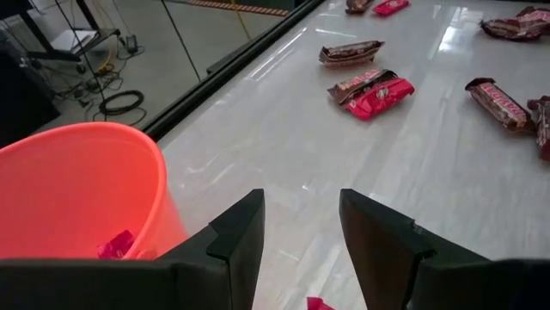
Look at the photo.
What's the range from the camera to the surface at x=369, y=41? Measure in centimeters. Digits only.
41.4

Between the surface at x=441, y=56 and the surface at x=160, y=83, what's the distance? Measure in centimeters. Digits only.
223.6

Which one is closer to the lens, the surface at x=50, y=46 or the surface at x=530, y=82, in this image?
surface at x=530, y=82

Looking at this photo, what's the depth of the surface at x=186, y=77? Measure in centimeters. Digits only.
224.9

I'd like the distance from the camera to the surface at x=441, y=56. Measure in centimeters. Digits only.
41.7

